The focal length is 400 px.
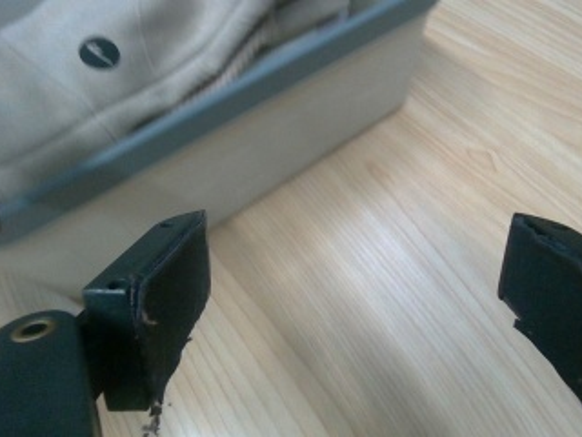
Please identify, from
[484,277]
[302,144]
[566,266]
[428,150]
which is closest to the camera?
[566,266]

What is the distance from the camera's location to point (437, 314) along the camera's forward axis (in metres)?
0.19

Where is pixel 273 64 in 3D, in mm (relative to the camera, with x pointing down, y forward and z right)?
(-62, 160, -7)

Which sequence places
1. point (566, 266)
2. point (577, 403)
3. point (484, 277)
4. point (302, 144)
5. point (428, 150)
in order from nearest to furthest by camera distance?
1. point (566, 266)
2. point (577, 403)
3. point (484, 277)
4. point (302, 144)
5. point (428, 150)

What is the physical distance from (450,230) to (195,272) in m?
0.16

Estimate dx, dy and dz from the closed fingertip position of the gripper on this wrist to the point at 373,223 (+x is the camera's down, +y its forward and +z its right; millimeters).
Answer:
(-4, 106, 30)

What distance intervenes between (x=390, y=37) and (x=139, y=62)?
121 millimetres

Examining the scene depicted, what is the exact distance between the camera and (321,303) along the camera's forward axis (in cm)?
19.7

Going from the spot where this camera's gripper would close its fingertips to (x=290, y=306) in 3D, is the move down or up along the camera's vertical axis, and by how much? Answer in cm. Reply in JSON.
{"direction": "down", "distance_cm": 3.8}

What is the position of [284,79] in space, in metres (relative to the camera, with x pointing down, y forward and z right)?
(-0.058, 0.166, -0.002)

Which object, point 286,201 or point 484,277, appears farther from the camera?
point 286,201

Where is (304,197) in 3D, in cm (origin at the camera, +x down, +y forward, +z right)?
(-1.2, 23.1, 0.8)

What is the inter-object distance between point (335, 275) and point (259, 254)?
43mm

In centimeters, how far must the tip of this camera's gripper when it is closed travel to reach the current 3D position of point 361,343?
9.2

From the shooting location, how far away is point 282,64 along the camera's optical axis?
16.0 centimetres

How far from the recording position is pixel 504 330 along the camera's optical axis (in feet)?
0.59

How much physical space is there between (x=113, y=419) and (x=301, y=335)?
3.58 inches

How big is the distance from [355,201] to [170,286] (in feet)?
0.53

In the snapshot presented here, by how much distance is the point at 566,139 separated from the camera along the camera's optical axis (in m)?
0.23

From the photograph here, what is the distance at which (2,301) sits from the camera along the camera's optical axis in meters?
0.22

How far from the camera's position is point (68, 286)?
0.19 m

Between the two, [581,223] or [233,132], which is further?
[581,223]

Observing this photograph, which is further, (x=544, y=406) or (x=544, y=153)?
(x=544, y=153)

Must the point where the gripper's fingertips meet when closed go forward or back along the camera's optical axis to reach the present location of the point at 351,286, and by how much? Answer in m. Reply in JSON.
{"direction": "forward", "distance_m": 0.088}

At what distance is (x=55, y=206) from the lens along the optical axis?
0.14 m

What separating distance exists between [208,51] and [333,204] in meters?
0.10

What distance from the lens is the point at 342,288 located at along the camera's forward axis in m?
0.20
